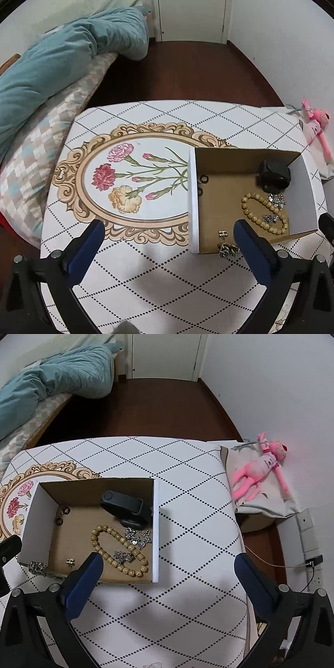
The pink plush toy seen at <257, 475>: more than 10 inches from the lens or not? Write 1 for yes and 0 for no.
1

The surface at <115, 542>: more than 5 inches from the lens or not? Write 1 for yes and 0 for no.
1

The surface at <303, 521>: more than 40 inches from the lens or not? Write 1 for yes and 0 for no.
0

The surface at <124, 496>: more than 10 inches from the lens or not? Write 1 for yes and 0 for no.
0

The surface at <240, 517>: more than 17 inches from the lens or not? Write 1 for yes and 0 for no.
1

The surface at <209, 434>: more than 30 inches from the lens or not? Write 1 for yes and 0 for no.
1

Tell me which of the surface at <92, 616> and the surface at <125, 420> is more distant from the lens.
surface at <125, 420>

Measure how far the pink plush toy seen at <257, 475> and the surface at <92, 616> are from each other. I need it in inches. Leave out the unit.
29.0

